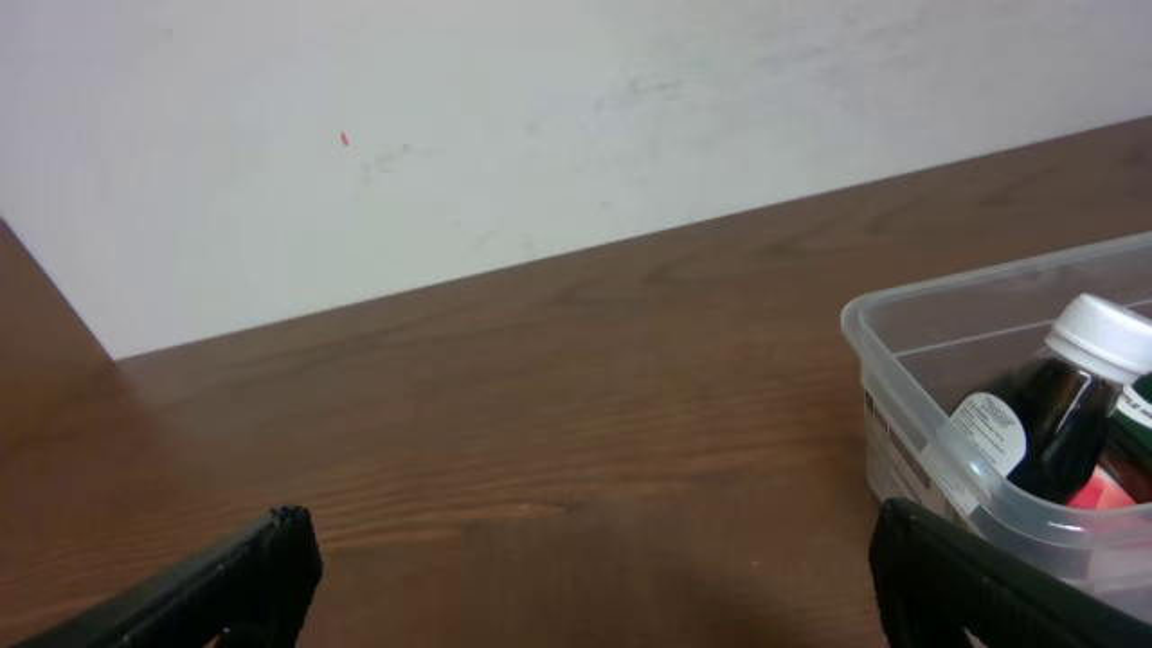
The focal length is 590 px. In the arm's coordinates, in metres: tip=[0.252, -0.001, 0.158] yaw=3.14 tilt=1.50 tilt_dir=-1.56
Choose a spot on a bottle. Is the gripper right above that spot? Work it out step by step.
Bottle: at (1062, 386)
Where the gripper would land: below the image
Offset right in the image: about 0.159 m
Offset up in the image: about 0.101 m
Image right, in the arm's axes = (cos(yaw), sin(yaw)) = (cos(3.14), sin(3.14)) = (-1.000, 0.002)
Image up, in the arm's axes = (-sin(yaw), cos(yaw)) = (-0.002, -1.000)
Move = offset right * image right + offset up * image up = 0.159 * (-1.000, 0.002) + 0.101 * (-0.002, -1.000) = (-0.159, -0.101) m
New position = tip + move = (0.252, -0.001) + (-0.159, -0.101) = (0.093, -0.102) m
Distance to move = sqrt((-0.159)^2 + (-0.101)^2) = 0.188 m
Lined up (within 0.02 m)? 0.188 >= 0.02, so no
